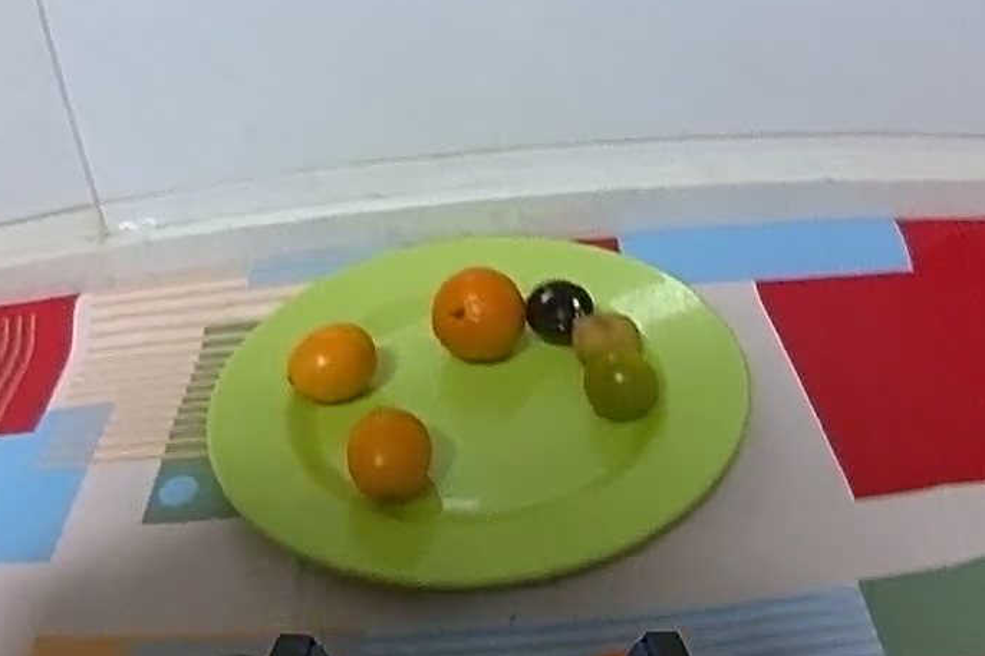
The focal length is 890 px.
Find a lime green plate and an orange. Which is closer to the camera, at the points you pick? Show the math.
Lime green plate: pixel (539, 491), depth ≈ 32.5 cm
Orange: pixel (475, 309), depth ≈ 36.8 cm
Compare the depths: 32.5 < 36.8
Closer: lime green plate
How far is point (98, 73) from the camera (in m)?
0.395
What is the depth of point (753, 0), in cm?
38.0
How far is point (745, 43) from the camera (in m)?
0.395
